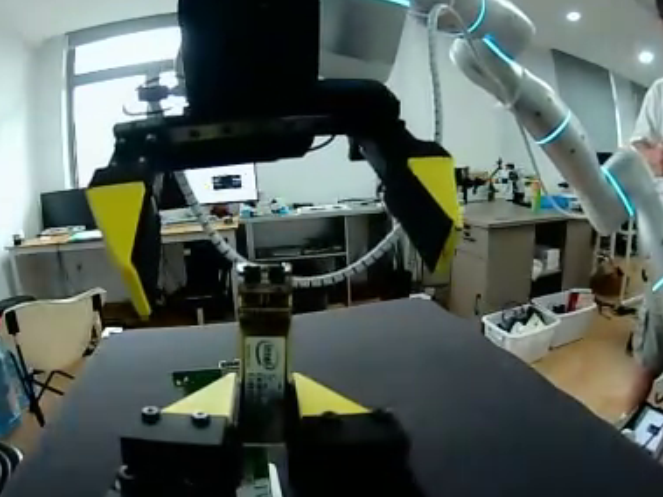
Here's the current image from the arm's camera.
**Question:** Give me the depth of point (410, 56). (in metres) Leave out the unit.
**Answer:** 2.94

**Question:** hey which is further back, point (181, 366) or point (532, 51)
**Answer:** point (532, 51)

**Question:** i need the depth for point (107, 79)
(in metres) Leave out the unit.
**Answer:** 2.57

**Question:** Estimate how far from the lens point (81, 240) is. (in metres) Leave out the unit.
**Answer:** 2.09

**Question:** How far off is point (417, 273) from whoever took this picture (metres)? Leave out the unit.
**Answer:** 2.75

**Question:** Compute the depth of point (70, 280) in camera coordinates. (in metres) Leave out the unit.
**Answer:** 2.56

